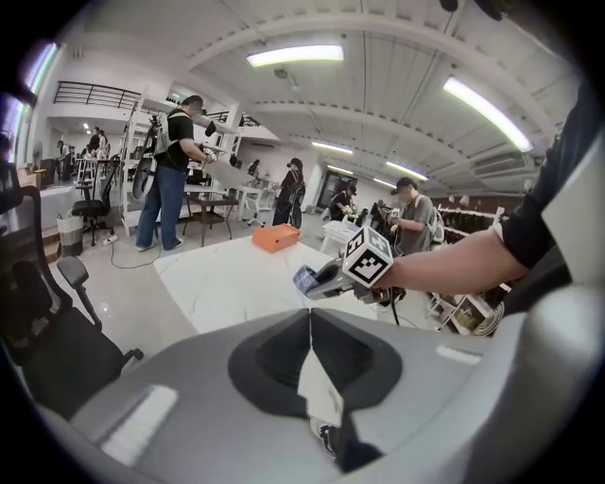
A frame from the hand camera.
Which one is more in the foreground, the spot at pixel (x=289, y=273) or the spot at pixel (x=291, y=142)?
spot at pixel (x=289, y=273)
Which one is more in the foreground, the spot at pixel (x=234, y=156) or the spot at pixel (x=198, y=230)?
spot at pixel (x=198, y=230)
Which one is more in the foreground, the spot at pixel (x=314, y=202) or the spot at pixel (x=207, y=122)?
spot at pixel (x=207, y=122)
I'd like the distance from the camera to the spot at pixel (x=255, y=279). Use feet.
1.5
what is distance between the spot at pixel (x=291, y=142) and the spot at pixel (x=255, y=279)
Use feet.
18.6
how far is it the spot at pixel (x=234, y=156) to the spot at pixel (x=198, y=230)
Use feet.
5.4
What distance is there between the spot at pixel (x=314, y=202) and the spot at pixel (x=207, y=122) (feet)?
13.4
